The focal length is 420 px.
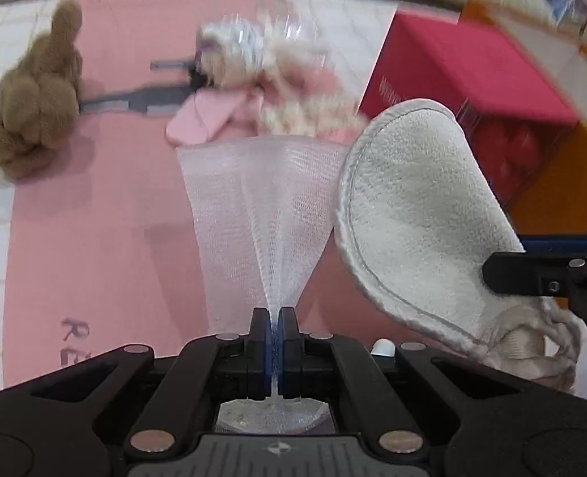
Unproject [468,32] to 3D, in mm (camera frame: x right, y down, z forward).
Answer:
(138, -157, 280)

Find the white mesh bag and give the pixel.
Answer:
(262, 201)

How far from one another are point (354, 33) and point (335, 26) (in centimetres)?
2.5

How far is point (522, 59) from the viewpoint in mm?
282

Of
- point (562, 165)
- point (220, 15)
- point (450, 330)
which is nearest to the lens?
point (450, 330)

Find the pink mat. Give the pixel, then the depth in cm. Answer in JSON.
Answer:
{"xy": [95, 201], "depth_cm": 26.4}

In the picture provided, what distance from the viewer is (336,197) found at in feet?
0.573

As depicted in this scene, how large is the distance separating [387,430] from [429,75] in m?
0.245

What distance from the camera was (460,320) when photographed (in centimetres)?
17.2

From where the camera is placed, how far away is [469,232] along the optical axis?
0.175 metres

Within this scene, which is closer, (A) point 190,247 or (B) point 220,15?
(A) point 190,247

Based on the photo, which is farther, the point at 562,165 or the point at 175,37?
the point at 175,37

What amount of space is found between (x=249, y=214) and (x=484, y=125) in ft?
0.565

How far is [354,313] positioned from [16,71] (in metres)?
0.292

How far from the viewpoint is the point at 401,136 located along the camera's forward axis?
0.175m

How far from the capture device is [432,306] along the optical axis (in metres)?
0.171

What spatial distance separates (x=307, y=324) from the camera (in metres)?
0.248

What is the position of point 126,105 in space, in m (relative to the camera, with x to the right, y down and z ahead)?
(-0.139, -0.110, 0.320)

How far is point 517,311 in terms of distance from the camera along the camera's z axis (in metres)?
0.168
